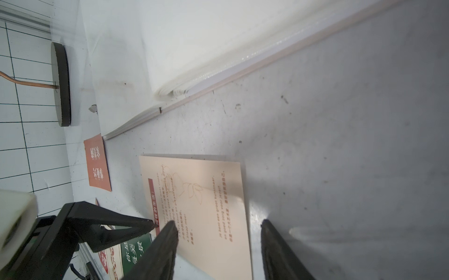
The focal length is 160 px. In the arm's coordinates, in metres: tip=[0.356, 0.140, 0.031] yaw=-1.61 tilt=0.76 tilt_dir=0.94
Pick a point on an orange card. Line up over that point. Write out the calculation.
Orange card: at (94, 146)
Going straight down, the gripper lands at: (235, 216)
Gap right in the image ≈ -0.345 m
Gap up in the image ≈ 0.021 m
Image right, in the arm's axes = (cos(yaw), sin(yaw)) = (cos(-1.61), sin(-1.61)) = (-0.039, -0.999)
Image up, in the arm's axes = (-sin(yaw), cos(yaw)) = (0.999, -0.039)
Move = gap right × image right + gap up × image up = -0.345 × (-0.039, -0.999) + 0.021 × (0.999, -0.039) = (0.034, 0.344) m
New position = tip + move = (0.356, 0.140) + (0.034, 0.344) = (0.390, 0.484) m
Length of the move = √(0.034² + 0.344²) = 0.346 m
Lined up before moving (within 0.02 m)? 0.346 ≥ 0.02, so no
